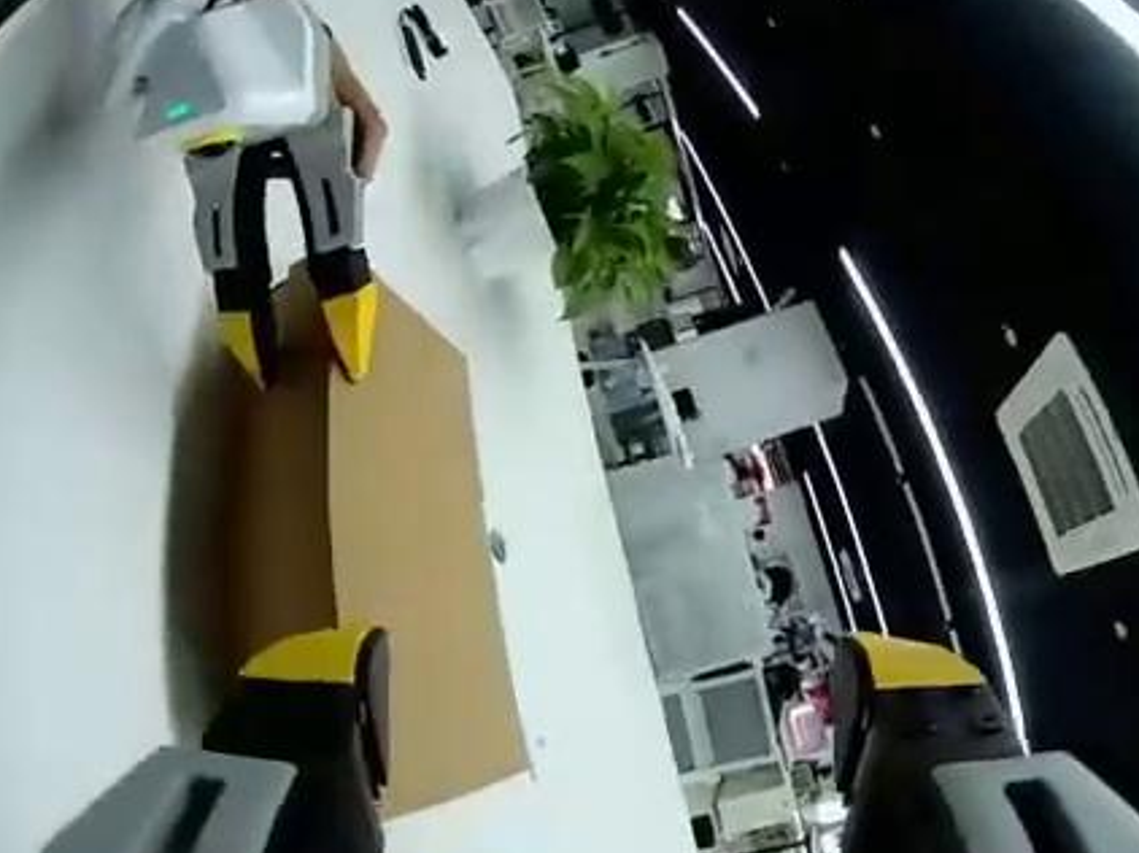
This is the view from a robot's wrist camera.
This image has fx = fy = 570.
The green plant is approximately 7 in in width.
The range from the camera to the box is 10 in.
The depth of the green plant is 27 in.
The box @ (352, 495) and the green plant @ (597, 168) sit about 22 in from each other.
